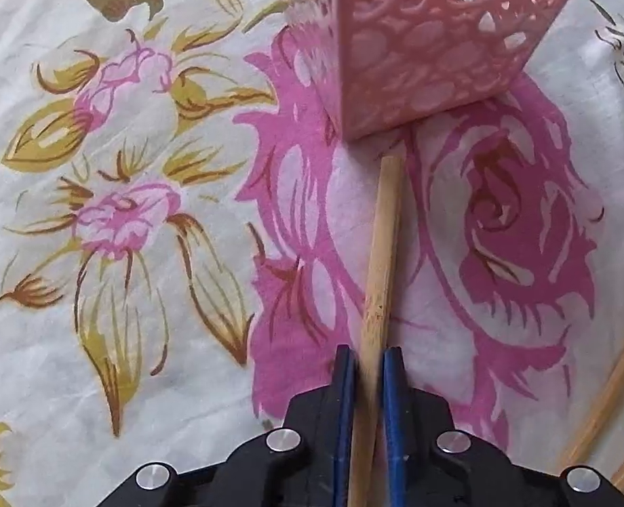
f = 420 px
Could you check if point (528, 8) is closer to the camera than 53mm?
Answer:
No.
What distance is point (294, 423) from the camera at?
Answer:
Approximately 91mm.
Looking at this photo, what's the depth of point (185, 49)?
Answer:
Approximately 153mm.
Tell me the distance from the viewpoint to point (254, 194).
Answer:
Approximately 139mm.
